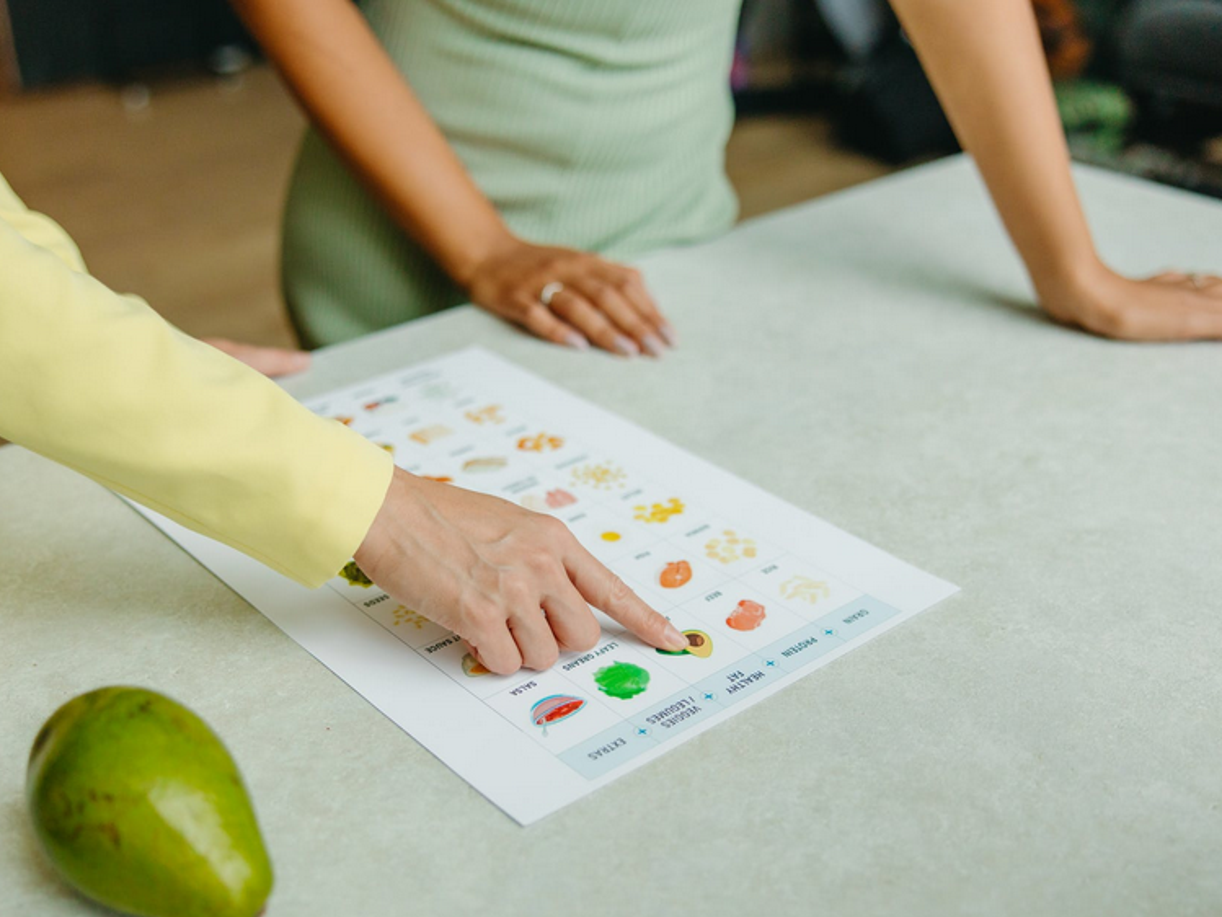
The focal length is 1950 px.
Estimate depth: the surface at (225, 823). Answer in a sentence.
The surface at (225, 823) sits 0.738 m from the camera.
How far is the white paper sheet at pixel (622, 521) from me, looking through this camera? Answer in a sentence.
The distance between the lens and the white paper sheet at pixel (622, 521) is 0.989 m.
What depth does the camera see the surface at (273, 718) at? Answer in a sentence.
The z-distance from the camera to the surface at (273, 718) is 0.851 m.
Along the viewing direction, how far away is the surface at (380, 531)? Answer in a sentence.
The photo places the surface at (380, 531) at a depth of 0.854 m.
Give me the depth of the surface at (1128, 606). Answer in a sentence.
In this image, the depth of the surface at (1128, 606) is roughly 0.918 m.
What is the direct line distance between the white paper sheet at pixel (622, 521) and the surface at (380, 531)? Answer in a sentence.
A straight line from the white paper sheet at pixel (622, 521) to the surface at (380, 531) would be 0.177 m long.
